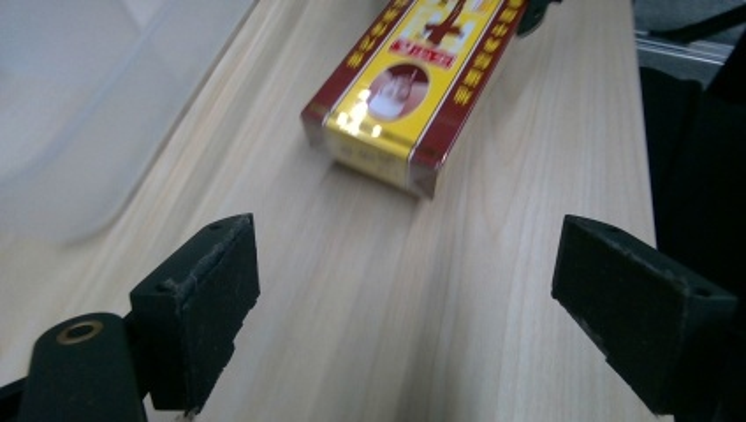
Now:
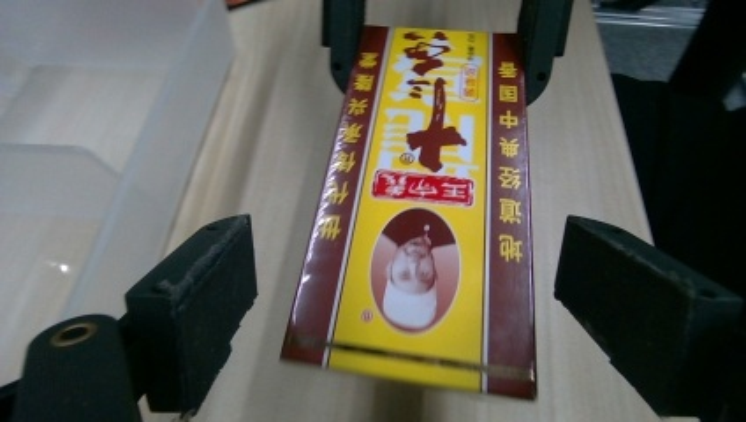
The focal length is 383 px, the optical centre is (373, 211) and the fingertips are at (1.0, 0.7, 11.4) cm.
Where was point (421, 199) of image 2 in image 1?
[418, 58]
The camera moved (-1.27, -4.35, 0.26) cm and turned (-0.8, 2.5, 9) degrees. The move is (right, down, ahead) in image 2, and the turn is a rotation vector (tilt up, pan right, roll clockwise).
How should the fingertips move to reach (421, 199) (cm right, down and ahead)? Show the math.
In image 1: (418, 58)
Lens distortion: small
With the camera's turn undone = (418, 58) rotated by (0.8, -2.5, -9) degrees = (376, 48)
Disparity in y = 48 − 199 = -151 px
Pixels from centre = 48 − 211 = -163 px
Depth = (focal length × move down − pixels from centre × move ahead) / disparity = (383 × (-4.35) − (-163) × 0.26) / (-151) = (-1666.05 − (-42.38)) / (-151) = -1623.67 / (-151) = 10.8 cm
Right of the camera = (x − centre x) × depth / focal length = (421 − 373) × 10.8 / 383 = 1.4 cm
Down from the camera = (y − centre y) × depth / focal length = (199 − 211) × 10.8 / 383 = -0.3 cm
From the fingertips = (right, down, depth) − fingertips = (1.4, -0.3, 10.8) − (1.0, 0.7, 11.4) = (0.4, -1.0, -0.6) cm
Between the fingers? maybe
